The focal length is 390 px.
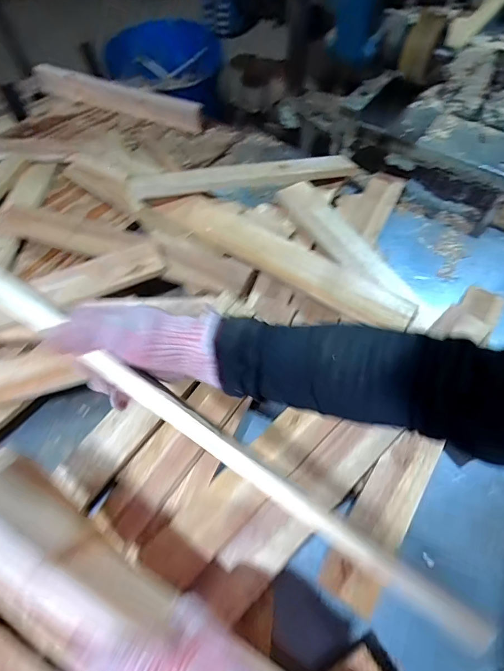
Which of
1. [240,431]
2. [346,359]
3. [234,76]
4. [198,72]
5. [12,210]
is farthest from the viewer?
[198,72]

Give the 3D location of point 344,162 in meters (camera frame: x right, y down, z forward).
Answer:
(0.172, -0.322, 0.728)

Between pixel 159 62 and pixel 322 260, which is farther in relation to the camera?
pixel 159 62

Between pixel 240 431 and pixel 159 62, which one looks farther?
pixel 159 62

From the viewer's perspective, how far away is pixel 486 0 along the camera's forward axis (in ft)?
2.91

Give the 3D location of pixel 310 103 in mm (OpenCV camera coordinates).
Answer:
(135, -530, 893)

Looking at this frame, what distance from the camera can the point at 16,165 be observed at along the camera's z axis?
2.681 feet

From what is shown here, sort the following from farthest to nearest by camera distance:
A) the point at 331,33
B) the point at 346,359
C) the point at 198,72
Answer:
the point at 198,72 > the point at 331,33 > the point at 346,359

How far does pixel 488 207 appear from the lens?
0.72 meters

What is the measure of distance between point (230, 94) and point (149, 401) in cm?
130.2

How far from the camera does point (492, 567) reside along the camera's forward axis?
0.47 meters

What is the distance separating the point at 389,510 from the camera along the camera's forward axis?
1.469 ft

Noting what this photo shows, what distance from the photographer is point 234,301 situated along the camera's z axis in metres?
0.59

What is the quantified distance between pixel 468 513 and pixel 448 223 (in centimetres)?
51.5

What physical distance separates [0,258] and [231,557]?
62.5 centimetres

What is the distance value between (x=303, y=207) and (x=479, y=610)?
0.61 metres

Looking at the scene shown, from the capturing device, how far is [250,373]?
0.31 meters

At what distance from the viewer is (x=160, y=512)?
18.10 inches

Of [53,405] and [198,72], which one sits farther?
[198,72]

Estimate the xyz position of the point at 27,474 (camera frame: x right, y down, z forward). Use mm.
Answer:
(-218, 136, 385)

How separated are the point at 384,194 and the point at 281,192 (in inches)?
8.30

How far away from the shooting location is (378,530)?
1.435ft

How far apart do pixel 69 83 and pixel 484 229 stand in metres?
1.04
